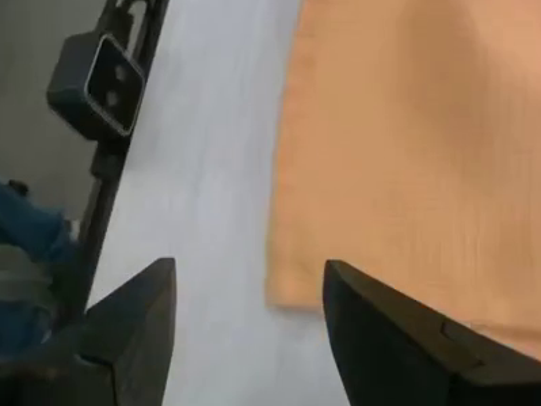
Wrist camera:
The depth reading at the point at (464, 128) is 20.8 centimetres.
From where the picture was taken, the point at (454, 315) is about 18.0 centimetres away.
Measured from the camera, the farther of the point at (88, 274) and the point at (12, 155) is the point at (12, 155).
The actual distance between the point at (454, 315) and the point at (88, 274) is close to 17.0 centimetres.
